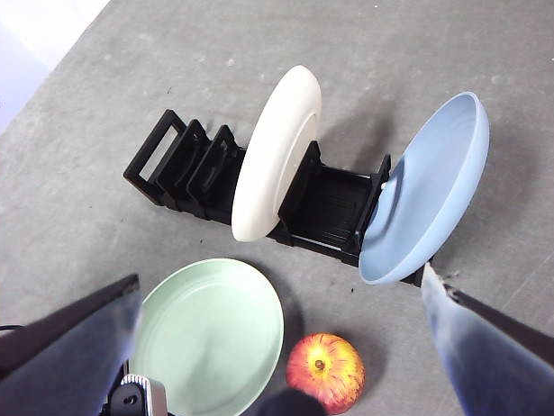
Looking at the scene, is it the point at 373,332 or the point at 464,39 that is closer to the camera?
the point at 373,332

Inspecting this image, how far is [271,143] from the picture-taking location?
0.342 m

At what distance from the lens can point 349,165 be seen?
54.0cm

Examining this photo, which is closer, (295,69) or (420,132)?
(295,69)

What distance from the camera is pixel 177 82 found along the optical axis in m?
0.734

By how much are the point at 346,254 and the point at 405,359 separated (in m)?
0.123

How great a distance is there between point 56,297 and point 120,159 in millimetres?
234

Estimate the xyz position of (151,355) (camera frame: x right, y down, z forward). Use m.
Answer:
(-0.148, 0.175, 0.487)

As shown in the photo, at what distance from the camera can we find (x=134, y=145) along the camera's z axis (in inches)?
27.01

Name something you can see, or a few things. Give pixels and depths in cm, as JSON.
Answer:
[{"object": "cream-white plate", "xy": [275, 155], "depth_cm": 34.9}, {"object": "rack", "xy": [324, 204], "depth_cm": 51.3}, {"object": "apple", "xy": [324, 372], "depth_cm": 36.6}]

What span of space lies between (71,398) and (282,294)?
398mm

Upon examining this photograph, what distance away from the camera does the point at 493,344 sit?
9.2 centimetres

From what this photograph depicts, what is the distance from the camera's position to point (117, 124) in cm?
72.5

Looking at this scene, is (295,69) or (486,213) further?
(486,213)

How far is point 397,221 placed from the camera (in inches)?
17.50

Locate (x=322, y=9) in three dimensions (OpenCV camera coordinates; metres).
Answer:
(0.079, -0.349, 0.715)

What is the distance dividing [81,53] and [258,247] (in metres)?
0.654

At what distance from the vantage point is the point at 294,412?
0.146m
